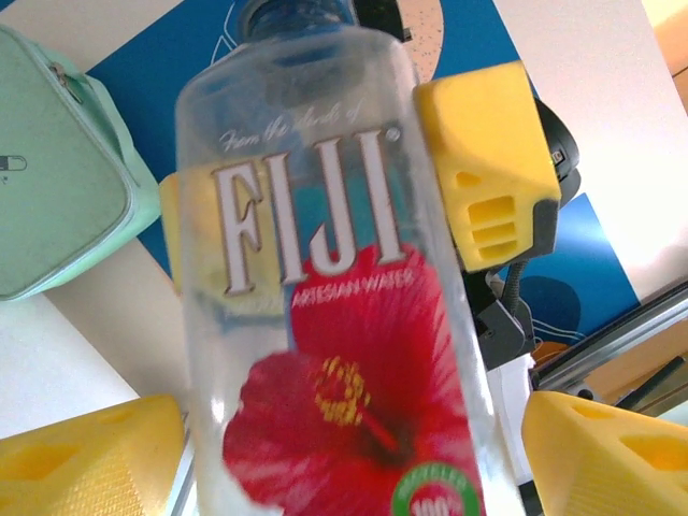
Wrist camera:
Where along the depth axis is the point at (x=613, y=446), counting from the camera? Report lengths in centimetres.
The range from the camera to the point at (x=613, y=446) is 6.5 centimeters.

Where along the depth axis is the point at (x=571, y=274), counting from the camera? Report lengths in centimetres.
The range from the camera to the point at (x=571, y=274) is 69.0 centimeters.

Where along the depth axis is the point at (x=11, y=125), counting from the camera? Report lengths in centimetres.
The range from the camera to the point at (x=11, y=125) is 45.7 centimeters.

Where along the depth axis is the point at (x=615, y=123), counting from the camera? Report lengths in centimetres.
The range from the camera to the point at (x=615, y=123) is 63.3 centimeters.

Where along the depth axis is the point at (x=562, y=361), counting from the camera? Report lengths in centimetres.
The range from the camera to the point at (x=562, y=361) is 71.3 centimeters.

Where along the depth axis is the point at (x=642, y=187), counting from the camera? Report lengths in centimetres.
The range from the camera to the point at (x=642, y=187) is 66.1 centimeters.

Distance of the point at (x=226, y=25) from camera < 130 centimeters? Write 1 for yes and 0 for no.
1

